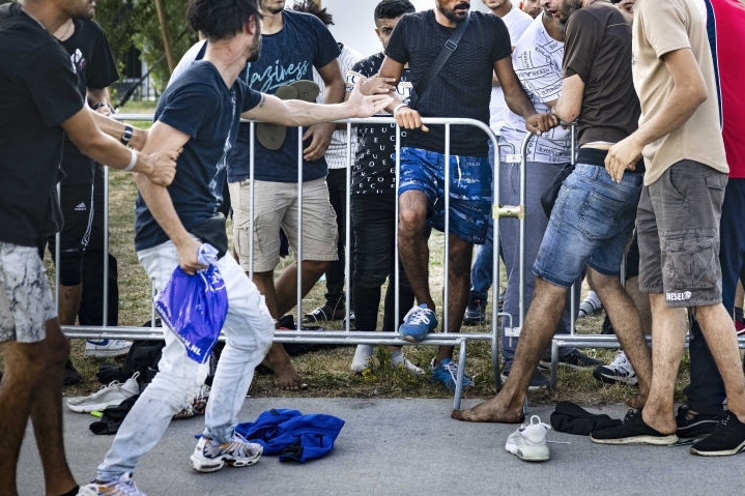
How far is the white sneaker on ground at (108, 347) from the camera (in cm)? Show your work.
Edge pixels: (84, 348), (130, 348)
Real size ≈ 25.1 cm
Apparent size = 130 − 84 = 46 px
Focal length ≈ 1140 px
Depth = focal length × real size / apparent size = 1140 × 25.1 / 46 = 622.0 cm
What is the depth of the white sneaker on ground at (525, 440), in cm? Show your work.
Edge pixels: (534, 415), (533, 461)
Real size ≈ 18.9 cm
Apparent size = √((534 − 533)² + (461 − 415)²) = 46 px
Depth = focal length × real size / apparent size = 1140 × 18.9 / 46 = 468.4 cm
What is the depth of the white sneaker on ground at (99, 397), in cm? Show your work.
Edge pixels: (71, 410), (139, 384)
Real size ≈ 33.8 cm
Apparent size = √((139 − 71)² + (410 − 384)²) = 73 px
Depth = focal length × real size / apparent size = 1140 × 33.8 / 73 = 527.8 cm
